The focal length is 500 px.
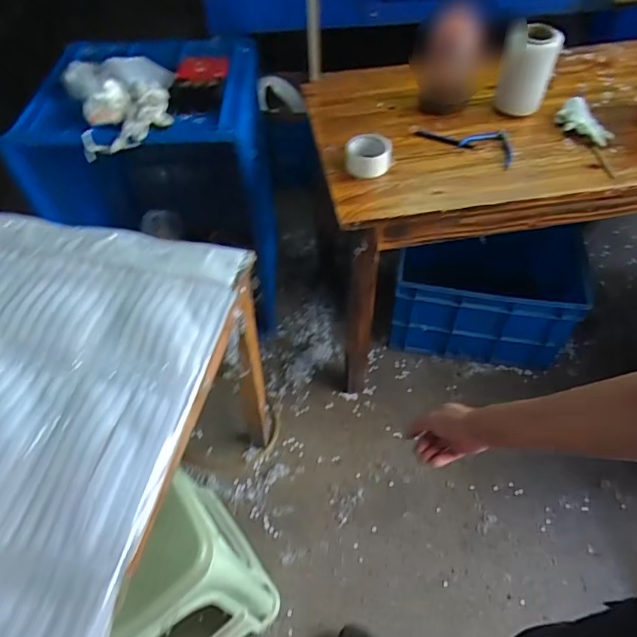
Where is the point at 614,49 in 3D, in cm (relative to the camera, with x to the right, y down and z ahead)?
(81.4, -73.9, 136.0)

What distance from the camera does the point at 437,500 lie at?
1.347m

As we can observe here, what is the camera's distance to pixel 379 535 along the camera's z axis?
1307mm

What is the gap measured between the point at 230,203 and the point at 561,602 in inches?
64.04

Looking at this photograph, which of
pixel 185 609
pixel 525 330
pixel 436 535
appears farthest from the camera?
pixel 525 330

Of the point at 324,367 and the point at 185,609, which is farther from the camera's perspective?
the point at 324,367

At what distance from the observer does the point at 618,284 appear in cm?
186.1

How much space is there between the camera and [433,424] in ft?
2.260

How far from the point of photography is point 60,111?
1217 millimetres

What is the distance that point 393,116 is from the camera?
118.4 centimetres

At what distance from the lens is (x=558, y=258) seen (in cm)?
194.4

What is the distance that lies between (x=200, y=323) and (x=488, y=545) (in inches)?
40.00

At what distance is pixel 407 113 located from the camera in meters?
1.180

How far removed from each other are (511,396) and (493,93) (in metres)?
0.910

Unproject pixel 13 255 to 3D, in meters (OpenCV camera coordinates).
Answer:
(-0.524, -0.109, 0.850)

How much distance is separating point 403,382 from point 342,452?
318 millimetres

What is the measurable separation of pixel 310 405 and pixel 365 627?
0.615 m

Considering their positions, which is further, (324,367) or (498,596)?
(324,367)

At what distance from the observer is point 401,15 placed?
4.415 feet

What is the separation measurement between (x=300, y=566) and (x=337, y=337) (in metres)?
0.702

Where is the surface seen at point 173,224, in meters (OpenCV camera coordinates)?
(-0.459, -0.295, 1.563)

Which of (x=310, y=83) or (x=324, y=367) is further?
(x=324, y=367)

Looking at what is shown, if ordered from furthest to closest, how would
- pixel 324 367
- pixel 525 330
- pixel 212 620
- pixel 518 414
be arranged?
pixel 324 367
pixel 525 330
pixel 212 620
pixel 518 414
